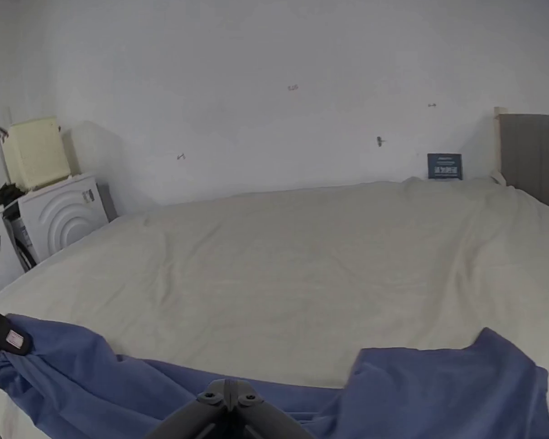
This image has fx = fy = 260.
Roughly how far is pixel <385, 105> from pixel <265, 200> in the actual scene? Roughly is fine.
Approximately 27 inches
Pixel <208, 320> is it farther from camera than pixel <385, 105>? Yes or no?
No
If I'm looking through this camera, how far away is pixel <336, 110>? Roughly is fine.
Approximately 43 inches
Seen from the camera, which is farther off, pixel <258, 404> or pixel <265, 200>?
Pixel <265, 200>
